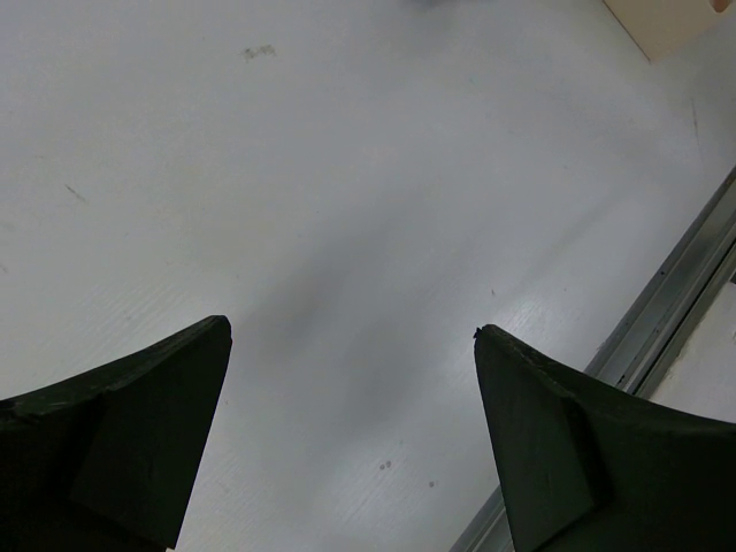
Q: 10 inches forward along the gripper axis — would that still leave it short of the metal rail located at (645, 344)? (yes/no)
A: no
Q: Measure the sideways offset of the metal rail located at (645, 344) from the jaws. [inches]
A: 11 inches right to line up with the metal rail located at (645, 344).
